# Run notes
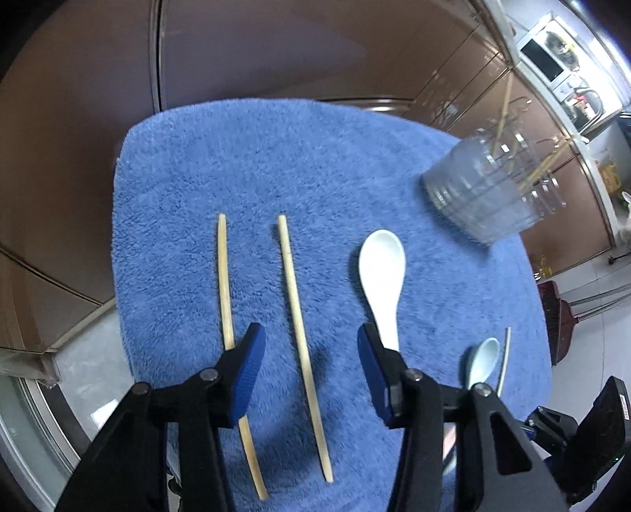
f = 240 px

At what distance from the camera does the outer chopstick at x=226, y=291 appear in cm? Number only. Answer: 13.8
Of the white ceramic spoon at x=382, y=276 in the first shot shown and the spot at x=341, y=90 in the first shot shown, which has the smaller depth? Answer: white ceramic spoon at x=382, y=276 in the first shot shown
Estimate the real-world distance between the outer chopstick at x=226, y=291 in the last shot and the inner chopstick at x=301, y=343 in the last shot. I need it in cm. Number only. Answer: 5.5
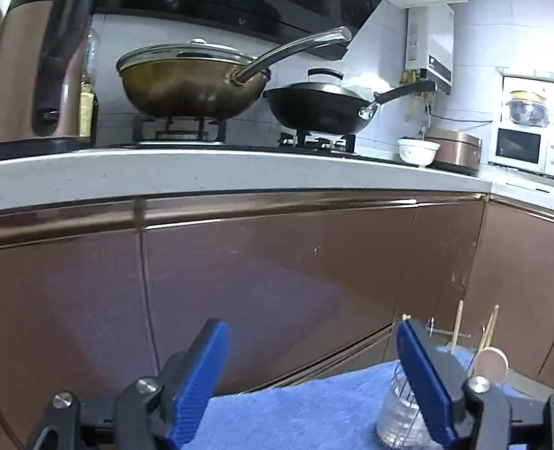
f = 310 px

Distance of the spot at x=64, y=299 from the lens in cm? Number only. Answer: 26.9
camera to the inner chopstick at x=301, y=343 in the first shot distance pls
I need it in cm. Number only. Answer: 14.3
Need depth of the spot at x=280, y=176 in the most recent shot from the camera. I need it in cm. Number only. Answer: 39.6
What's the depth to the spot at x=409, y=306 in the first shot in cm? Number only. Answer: 18.3
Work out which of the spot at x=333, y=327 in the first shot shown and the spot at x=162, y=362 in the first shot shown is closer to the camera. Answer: spot at x=162, y=362 in the first shot shown
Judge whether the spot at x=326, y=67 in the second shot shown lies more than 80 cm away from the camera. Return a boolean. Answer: true
